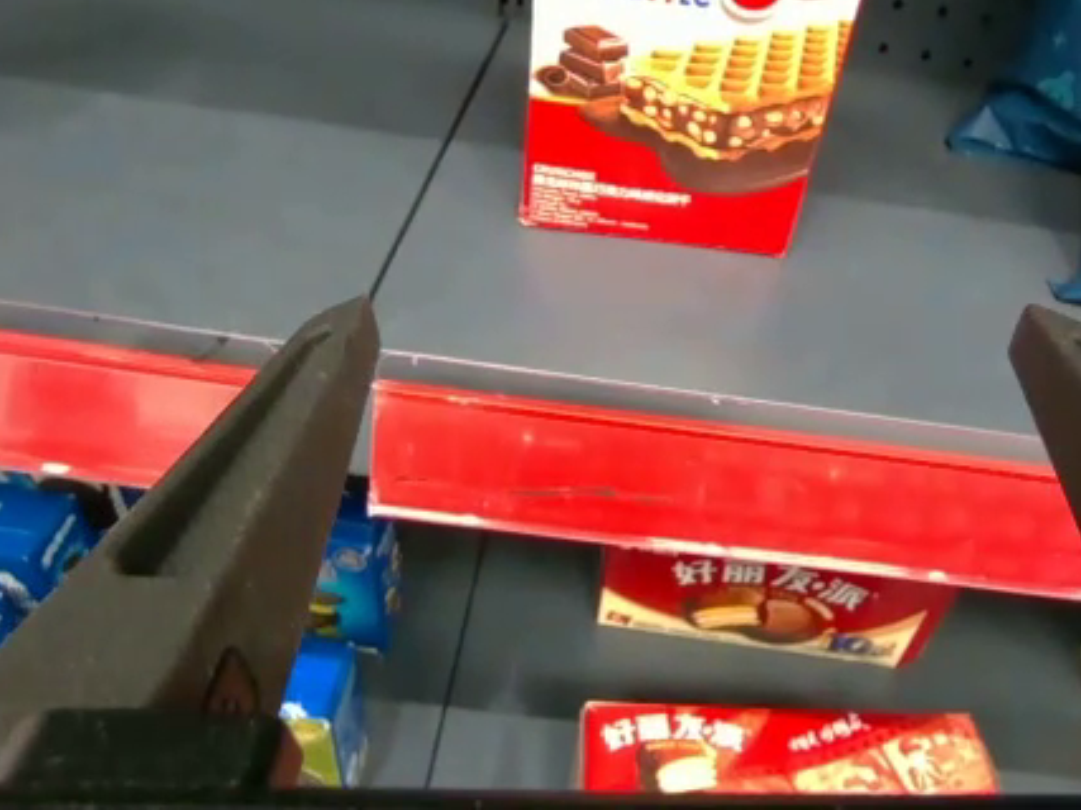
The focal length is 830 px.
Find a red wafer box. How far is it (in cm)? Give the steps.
Location: (654, 747)
Opposite edges: (580, 745), (990, 760)
Size in the image = sqrt((990 - 580)^2 + (760 - 745)^2) = 410 px
True size: about 26.0 cm
Depth = focal length * true size / size in the image = 830 * 26.0 / 410 = 52.6 cm
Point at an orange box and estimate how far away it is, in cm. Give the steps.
Location: (839, 616)
Opposite edges: (603, 580), (936, 629)
Size in the image = sqrt((936 - 603)^2 + (629 - 580)^2) = 337 px
True size: about 27.0 cm
Depth = focal length * true size / size in the image = 830 * 27.0 / 337 = 66.5 cm
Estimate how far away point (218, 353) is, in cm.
24.2
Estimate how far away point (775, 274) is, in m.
0.320
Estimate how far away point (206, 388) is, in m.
0.232
